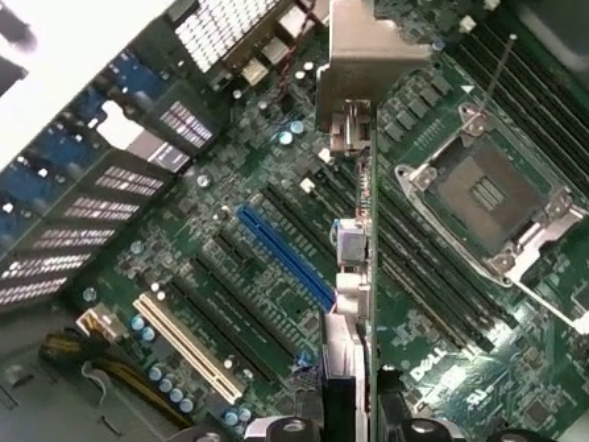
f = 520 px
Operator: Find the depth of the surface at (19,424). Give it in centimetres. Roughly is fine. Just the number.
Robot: 22
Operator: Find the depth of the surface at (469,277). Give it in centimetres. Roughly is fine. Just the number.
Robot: 31
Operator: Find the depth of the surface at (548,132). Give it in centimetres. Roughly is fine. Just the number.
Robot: 31
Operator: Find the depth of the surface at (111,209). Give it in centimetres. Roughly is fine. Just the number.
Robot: 28
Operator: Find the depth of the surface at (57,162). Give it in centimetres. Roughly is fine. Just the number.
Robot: 21
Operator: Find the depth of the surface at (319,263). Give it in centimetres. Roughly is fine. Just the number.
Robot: 32
